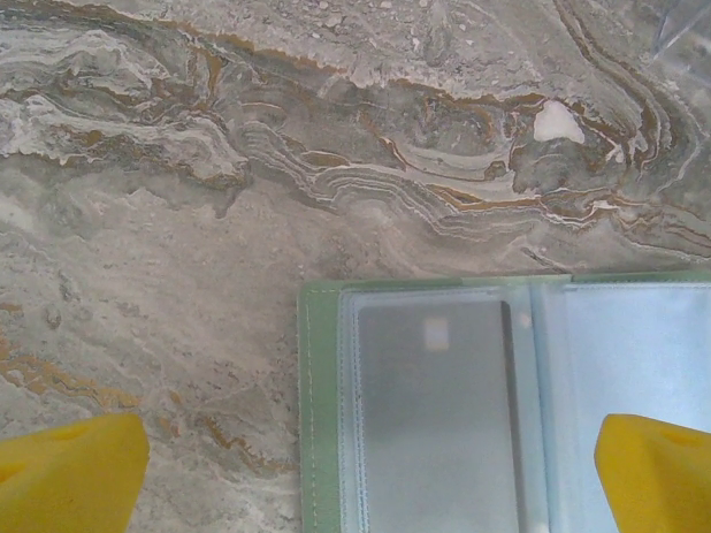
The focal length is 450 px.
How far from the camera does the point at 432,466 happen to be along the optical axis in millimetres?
153

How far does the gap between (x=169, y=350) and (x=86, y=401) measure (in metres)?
0.030

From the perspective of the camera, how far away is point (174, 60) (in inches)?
6.48

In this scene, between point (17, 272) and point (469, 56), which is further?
point (469, 56)

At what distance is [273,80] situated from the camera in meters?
0.168

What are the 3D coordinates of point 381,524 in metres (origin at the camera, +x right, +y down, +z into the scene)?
(0.009, 0.085, 0.146)

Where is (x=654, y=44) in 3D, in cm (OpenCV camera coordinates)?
(12.8, -9.5, 18.9)

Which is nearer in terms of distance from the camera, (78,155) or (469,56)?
(78,155)

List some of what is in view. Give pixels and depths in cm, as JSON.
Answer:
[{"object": "holder", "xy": [635, 386], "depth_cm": 16.5}]

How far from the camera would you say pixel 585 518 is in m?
0.155

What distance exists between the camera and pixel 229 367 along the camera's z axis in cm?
15.2

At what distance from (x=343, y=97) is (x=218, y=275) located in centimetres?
8.0

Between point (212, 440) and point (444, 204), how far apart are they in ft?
0.379

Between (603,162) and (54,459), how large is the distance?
0.643 ft

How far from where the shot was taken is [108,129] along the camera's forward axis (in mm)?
159

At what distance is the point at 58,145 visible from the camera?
6.14 inches

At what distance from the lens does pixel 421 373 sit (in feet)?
0.517

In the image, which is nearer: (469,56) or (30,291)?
(30,291)
